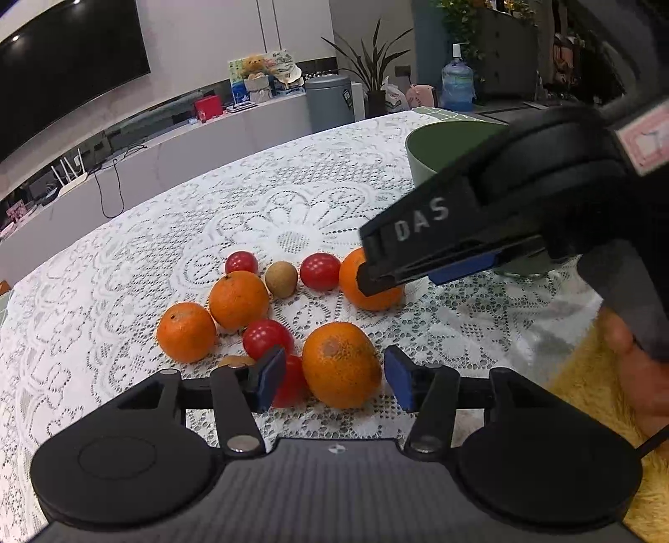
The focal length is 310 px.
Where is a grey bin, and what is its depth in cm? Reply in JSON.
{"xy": [328, 93], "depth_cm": 140.7}
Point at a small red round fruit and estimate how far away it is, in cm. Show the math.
Pixel: (319, 270)
Opposite edges: (317, 290), (322, 252)
Size in the image = sqrt((322 - 317)^2 + (290 - 252)^2) = 38 px
Actual size: about 2.9 cm
Distance from the camera = focal length * actual size / size in the image = 310 * 2.9 / 38 = 23.7 cm
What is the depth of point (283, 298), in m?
0.242
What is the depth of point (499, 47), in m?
1.978
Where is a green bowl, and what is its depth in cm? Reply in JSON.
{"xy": [435, 145], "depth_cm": 28.6}
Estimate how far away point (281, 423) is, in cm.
16.6
